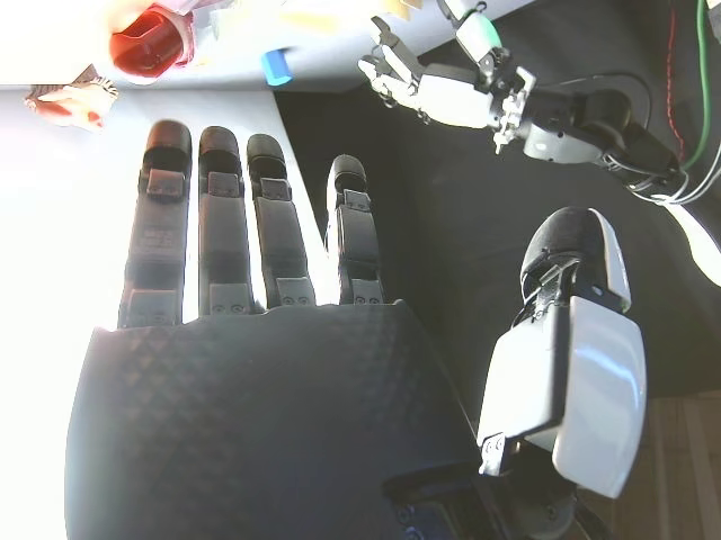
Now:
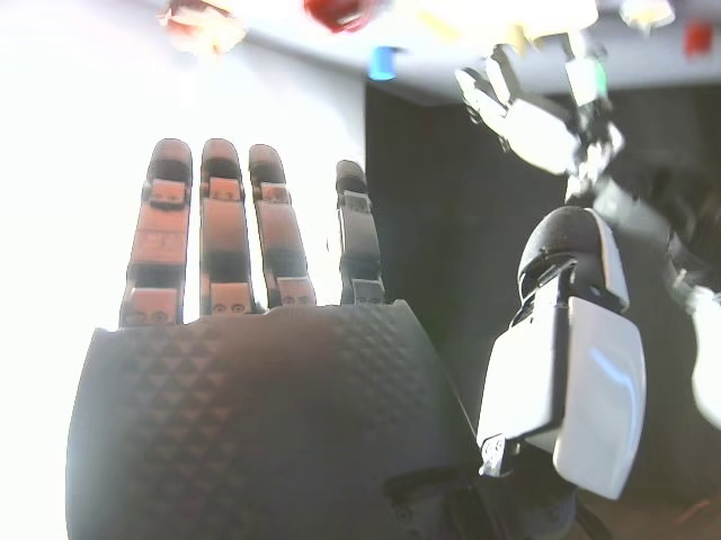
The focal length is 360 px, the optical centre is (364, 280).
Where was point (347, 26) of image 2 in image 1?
[167, 63]
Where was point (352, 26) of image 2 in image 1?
[172, 61]
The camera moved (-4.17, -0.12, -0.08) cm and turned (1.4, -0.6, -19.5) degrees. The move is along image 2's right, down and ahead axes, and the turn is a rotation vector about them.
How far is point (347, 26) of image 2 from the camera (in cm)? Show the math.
In image 1: (167, 63)
Lens distortion: too large to triangulate
Depth ≈ 15.7 cm
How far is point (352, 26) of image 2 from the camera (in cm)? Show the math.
In image 1: (172, 61)
Lens distortion: too large to triangulate
Depth ≈ 16.0 cm
